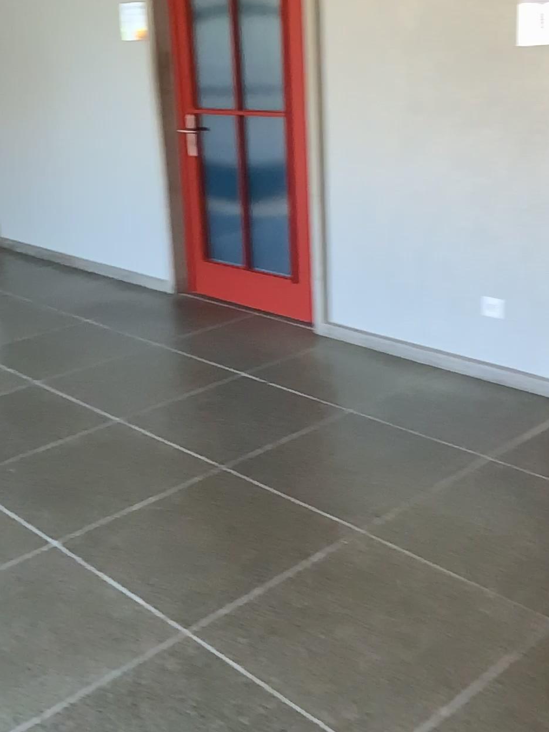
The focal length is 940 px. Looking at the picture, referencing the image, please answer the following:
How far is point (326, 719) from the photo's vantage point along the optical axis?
2193 mm

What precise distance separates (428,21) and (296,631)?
2.62 meters

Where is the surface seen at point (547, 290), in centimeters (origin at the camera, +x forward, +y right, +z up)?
(380, 111, 31)

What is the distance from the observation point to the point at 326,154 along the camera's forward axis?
4514 millimetres

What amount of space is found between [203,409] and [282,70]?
1.85 m

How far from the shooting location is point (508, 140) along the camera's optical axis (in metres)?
3.76

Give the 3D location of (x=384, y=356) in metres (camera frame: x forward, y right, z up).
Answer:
(4.45, 0.52, 0.04)

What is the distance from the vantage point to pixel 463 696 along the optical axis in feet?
7.32

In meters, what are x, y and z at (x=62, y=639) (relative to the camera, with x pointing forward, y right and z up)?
(2.53, -0.56, -0.71)

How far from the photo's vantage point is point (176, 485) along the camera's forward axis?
333cm

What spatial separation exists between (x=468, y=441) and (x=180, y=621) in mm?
1438

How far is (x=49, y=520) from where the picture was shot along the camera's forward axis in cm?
314

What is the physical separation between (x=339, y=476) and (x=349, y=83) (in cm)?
197

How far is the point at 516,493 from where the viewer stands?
10.3 feet

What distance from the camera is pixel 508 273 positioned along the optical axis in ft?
12.9

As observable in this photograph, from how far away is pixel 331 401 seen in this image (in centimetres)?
399
